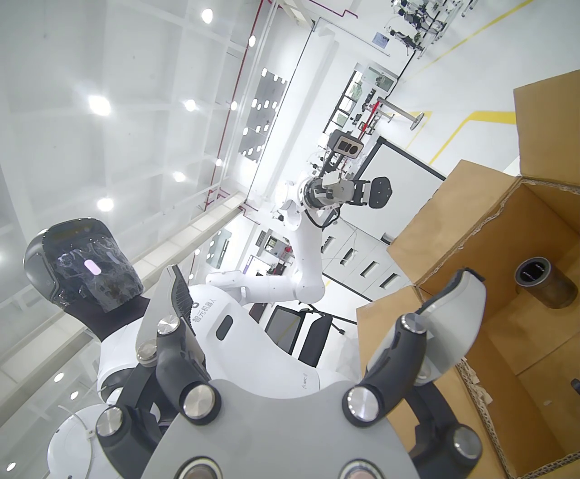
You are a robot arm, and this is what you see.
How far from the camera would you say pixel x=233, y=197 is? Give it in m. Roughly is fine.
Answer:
6.20 metres
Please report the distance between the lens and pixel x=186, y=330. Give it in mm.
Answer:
82 millimetres
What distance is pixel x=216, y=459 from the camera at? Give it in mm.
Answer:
50 millimetres
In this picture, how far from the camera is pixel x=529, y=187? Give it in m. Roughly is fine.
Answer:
0.30 metres
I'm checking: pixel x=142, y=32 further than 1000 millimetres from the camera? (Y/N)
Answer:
Y
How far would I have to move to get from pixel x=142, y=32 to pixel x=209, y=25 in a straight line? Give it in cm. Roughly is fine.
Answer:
129 centimetres
